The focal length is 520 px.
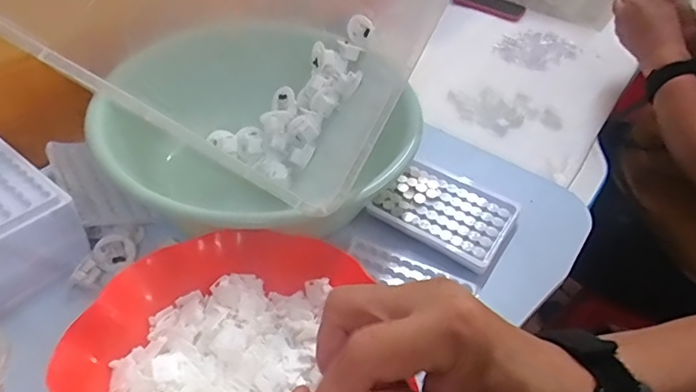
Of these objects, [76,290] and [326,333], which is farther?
[76,290]

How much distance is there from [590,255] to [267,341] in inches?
25.25

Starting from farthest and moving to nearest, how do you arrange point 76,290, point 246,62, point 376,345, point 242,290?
point 246,62 → point 76,290 → point 242,290 → point 376,345

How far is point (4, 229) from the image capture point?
382mm

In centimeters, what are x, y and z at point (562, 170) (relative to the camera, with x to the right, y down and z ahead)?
(29.5, -3.6, 71.3)

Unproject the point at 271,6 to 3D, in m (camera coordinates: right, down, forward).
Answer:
(-0.084, -0.208, 0.570)

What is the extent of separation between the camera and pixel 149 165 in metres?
0.487

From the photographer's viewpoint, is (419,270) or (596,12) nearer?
(419,270)

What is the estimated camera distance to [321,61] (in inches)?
20.91

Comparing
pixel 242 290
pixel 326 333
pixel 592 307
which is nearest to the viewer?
pixel 326 333

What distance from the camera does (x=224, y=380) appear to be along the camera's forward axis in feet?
1.182

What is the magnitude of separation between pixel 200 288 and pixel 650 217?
2.072ft

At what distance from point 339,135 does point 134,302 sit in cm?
25.1

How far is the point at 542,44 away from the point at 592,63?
9.6 cm

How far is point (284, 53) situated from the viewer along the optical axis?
596 mm

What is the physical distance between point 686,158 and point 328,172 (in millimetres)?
424

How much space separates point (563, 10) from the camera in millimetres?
1047

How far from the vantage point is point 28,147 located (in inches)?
20.13

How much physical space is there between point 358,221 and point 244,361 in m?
0.189

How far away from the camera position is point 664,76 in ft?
2.333

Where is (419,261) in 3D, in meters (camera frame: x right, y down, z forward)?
(0.068, 0.063, 0.492)

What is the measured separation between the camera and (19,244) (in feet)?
1.283
